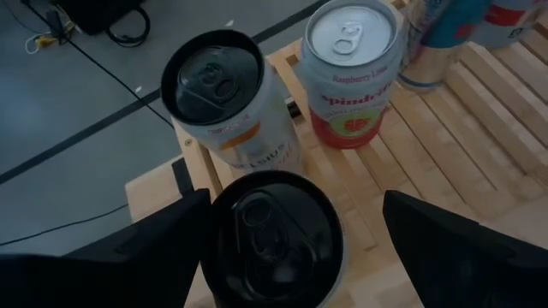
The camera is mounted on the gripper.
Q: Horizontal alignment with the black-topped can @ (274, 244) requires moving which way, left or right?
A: From what I can see, left.
